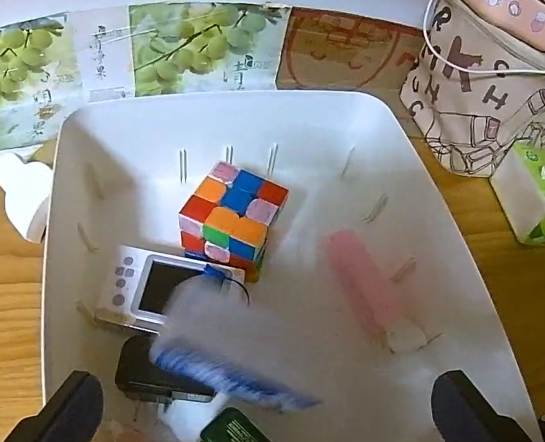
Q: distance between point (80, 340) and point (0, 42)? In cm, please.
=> I'd say 31.1 cm.
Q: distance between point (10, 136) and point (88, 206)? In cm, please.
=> I'd say 16.3 cm.
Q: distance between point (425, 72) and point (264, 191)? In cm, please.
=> I'd say 27.1 cm.
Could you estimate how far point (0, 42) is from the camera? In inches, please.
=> 11.7 in from the camera.
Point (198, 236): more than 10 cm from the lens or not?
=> Yes.
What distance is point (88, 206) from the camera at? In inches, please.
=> I'd say 10.8 in.
